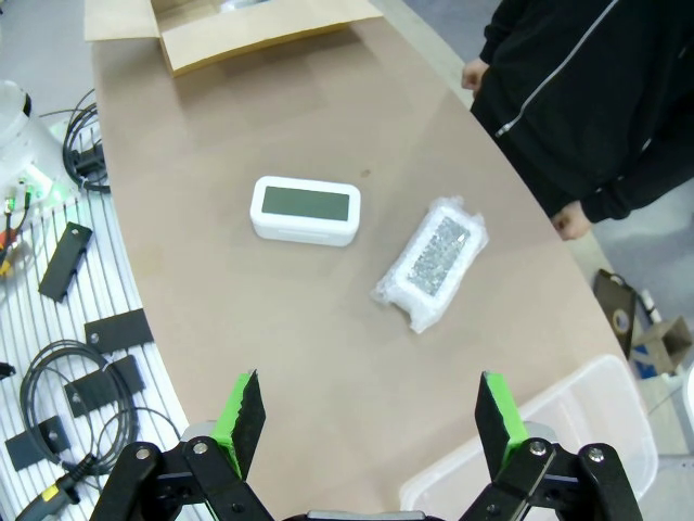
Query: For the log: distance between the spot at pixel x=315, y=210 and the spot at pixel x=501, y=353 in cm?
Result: 31.0 cm
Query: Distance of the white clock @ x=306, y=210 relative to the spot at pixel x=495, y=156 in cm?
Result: 34.2 cm
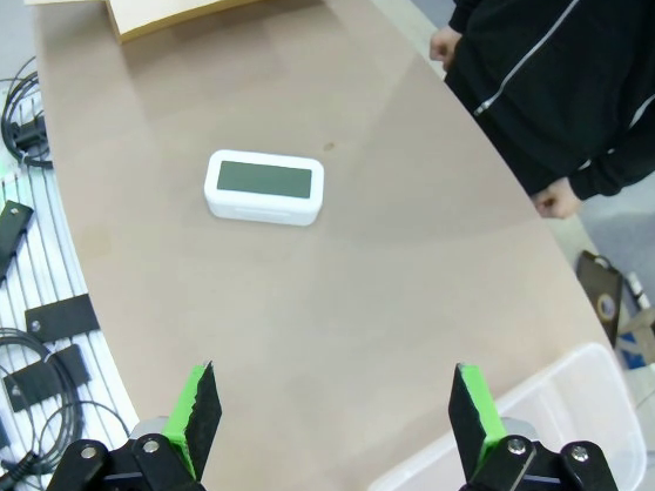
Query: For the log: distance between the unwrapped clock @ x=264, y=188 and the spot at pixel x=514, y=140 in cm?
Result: 43.8 cm
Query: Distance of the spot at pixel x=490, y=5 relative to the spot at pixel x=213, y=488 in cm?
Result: 80.7 cm
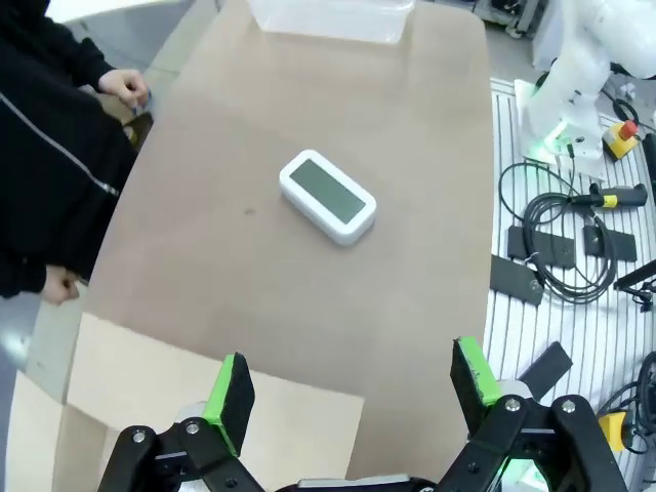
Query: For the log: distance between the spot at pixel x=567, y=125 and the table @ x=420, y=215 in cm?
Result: 43.2 cm
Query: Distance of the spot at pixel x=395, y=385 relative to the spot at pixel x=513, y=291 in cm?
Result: 31.3 cm
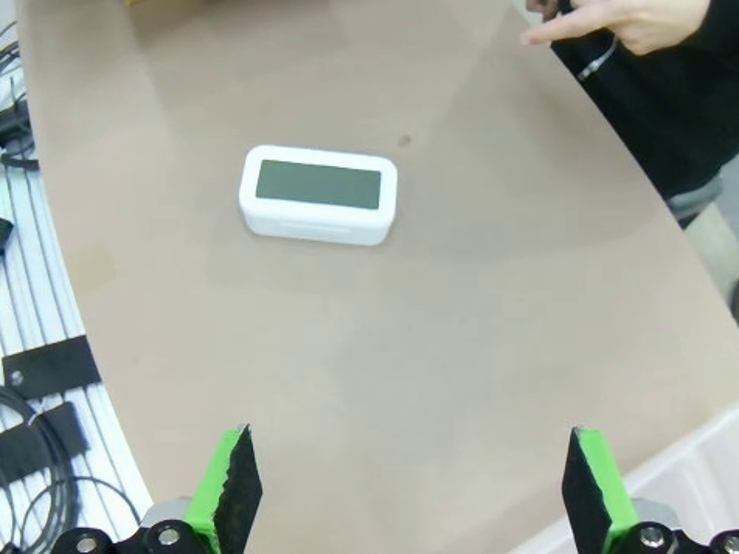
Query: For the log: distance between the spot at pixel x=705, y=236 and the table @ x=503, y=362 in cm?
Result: 143.9 cm
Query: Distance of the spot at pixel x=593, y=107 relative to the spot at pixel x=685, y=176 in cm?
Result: 18.9 cm
